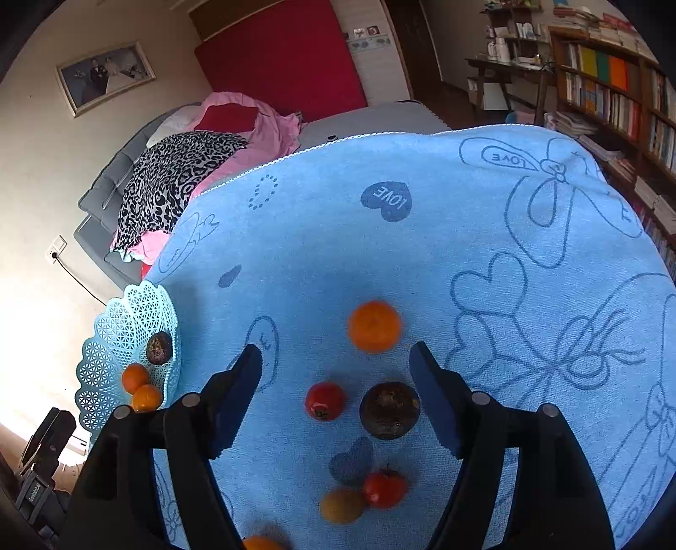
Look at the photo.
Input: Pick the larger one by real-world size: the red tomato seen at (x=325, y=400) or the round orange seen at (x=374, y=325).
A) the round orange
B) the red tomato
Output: A
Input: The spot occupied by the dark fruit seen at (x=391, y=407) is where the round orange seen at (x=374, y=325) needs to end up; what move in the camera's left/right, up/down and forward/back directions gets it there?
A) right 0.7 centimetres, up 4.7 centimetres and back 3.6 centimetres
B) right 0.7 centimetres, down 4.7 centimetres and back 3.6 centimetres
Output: B
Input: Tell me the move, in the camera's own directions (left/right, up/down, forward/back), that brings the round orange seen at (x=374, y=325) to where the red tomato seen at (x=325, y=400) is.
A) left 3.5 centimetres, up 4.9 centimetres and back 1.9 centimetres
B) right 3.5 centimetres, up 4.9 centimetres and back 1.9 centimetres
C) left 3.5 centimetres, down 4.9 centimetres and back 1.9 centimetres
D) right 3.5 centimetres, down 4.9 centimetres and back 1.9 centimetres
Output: C
